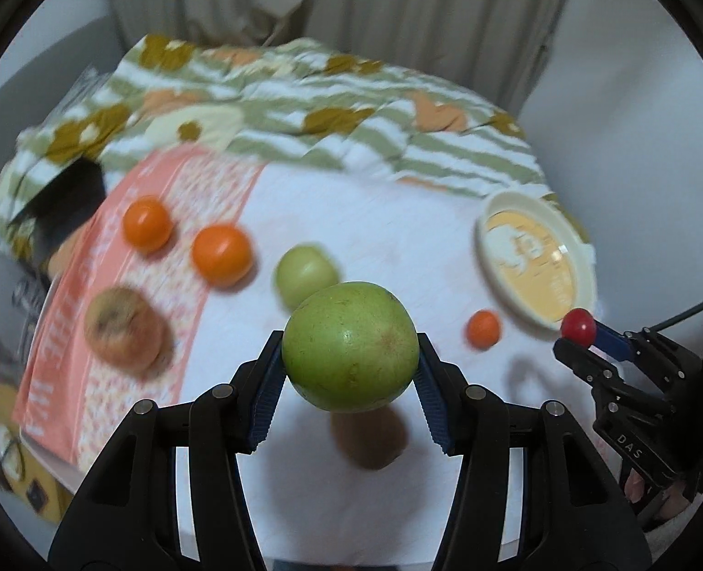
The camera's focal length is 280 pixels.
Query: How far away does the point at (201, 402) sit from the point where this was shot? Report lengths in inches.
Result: 3 inches
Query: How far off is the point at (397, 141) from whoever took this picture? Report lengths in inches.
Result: 25 inches
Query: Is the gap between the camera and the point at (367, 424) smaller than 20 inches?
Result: yes
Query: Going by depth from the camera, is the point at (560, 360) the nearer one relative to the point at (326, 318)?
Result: no
